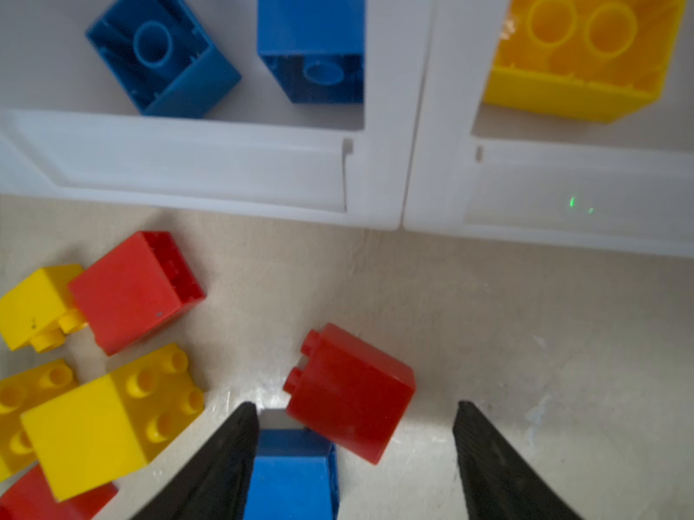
<question>Is the right half of the image free of the square red brick @ (140, 287)?
[A] no
[B] yes</question>
<answer>B</answer>
<question>Suppose someone nudged the square red brick @ (140, 287) closer to the gripper. In the camera's view, would it shift left or right?
[A] left
[B] right</question>
<answer>B</answer>
<question>After spinning the image half a turn, is the blue square brick @ (148, 38) on the left-hand side?
[A] no
[B] yes</question>
<answer>A</answer>
